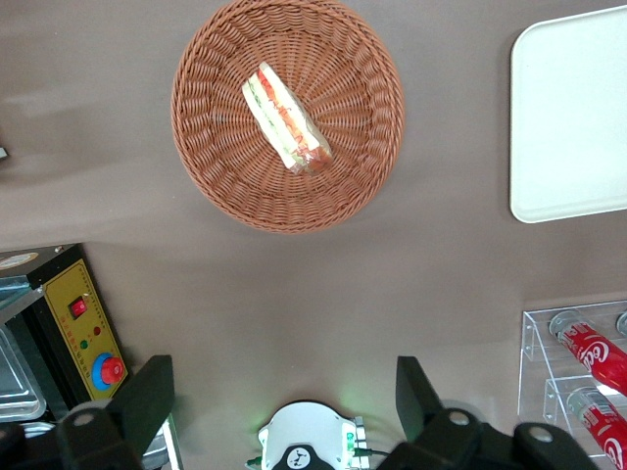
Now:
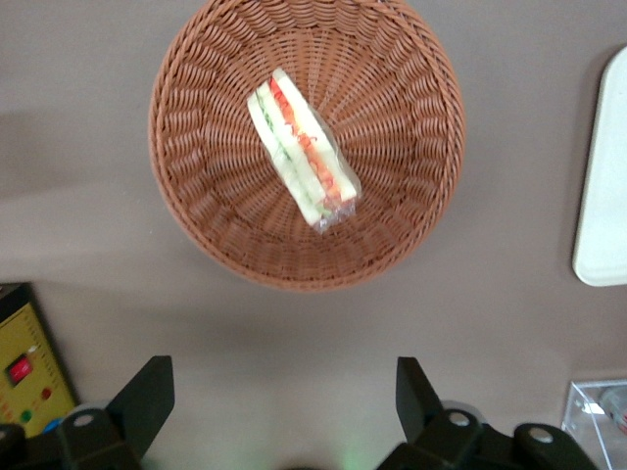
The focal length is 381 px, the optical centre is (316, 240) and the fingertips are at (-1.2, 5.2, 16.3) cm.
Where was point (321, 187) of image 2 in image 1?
[295, 141]
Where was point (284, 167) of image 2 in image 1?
[269, 131]
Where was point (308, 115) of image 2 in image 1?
[285, 93]
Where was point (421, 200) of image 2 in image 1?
[378, 156]
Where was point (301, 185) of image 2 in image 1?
[280, 142]
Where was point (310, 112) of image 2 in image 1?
[287, 91]
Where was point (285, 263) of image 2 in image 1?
[278, 213]
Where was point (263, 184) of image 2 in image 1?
[258, 152]
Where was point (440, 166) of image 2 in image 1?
[388, 128]
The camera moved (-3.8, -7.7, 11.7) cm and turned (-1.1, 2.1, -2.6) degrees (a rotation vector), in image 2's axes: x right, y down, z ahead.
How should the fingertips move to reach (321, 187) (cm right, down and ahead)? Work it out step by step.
Same point in image 1: (295, 141)
Lens distortion: small
Without the rotation = (295, 141) rotated by (1.1, -2.1, 2.6) degrees = (286, 132)
Shift in y = 132 - 187 = -55 px
Pixels from centre = 132 - 240 = -108 px
Depth = (focal length · move down - pixels from centre · move ahead) / shift = (381 · (-7.7) - (-108) · 11.7) / (-55) = (-2933.7 - (-1263.6)) / (-55) = -1670.1 / (-55) = 30.4 cm
Right of the camera = (x - centre x) · depth / focal length = (321 - 316) · 30.4 / 381 = 0.4 cm
Down from the camera = (y - centre y) · depth / focal length = (187 - 240) · 30.4 / 381 = -4.2 cm
Offset = (right, down, depth) - fingertips = (0.4, -4.2, 30.4) - (-1.2, 5.2, 16.3) = (1.6, -9.4, 14.1) cm
Between the fingers? no
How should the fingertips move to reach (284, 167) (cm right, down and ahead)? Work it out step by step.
Same point in image 1: (269, 131)
Lens distortion: small
Without the rotation = (269, 131) rotated by (1.1, -2.1, 2.6) degrees = (260, 120)
Shift in y = 120 - 167 = -47 px
Pixels from centre = 120 - 240 = -120 px
Depth = (focal length · move down - pixels from centre · move ahead) / shift = (381 · (-7.7) - (-120) · 11.7) / (-47) = (-2933.7 - (-1404)) / (-47) = -1529.7 / (-47) = 32.5 cm
Right of the camera = (x - centre x) · depth / focal length = (284 - 316) · 32.5 / 381 = -2.7 cm
Down from the camera = (y - centre y) · depth / focal length = (167 - 240) · 32.5 / 381 = -6.2 cm
Offset = (right, down, depth) - fingertips = (-2.7, -6.2, 32.5) - (-1.2, 5.2, 16.3) = (-1.5, -11.4, 16.2) cm
Between the fingers? no
